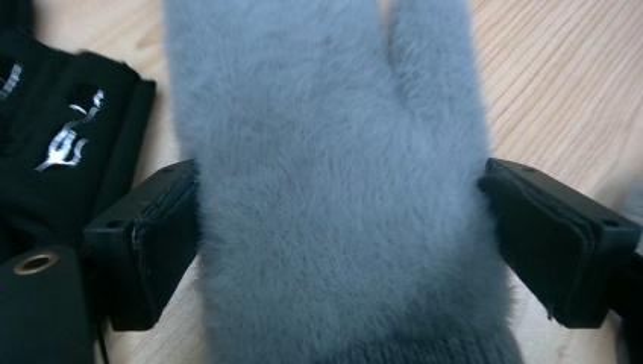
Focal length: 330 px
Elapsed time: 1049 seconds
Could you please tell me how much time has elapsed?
The elapsed time is 1049 seconds.

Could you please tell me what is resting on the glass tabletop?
The surface has a wood grain rather than being glass, and a fuzzy fabric item is resting on it.

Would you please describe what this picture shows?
A soft, fuzzy grey item that looks like a glove or mitten lies on a light wood-grain surface between two dark gripper fingers, with a black fabric item bearing whitish markings at the left.

What's the camera's distance to point x=144, y=213? Round it. Say it as you would aloud.
three inches

Which object lies further away from the lens, the spot at x=69, y=129 or the desk at x=561, y=84?
the desk

Report the depth value at point x=73, y=188. Round it. Say it as you would aloud.
four inches

How far apart, point to point, are point x=508, y=59 and point x=580, y=240? Round it. Say it as you would aloud.
four inches

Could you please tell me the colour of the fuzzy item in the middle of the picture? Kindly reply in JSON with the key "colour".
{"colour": "grey"}

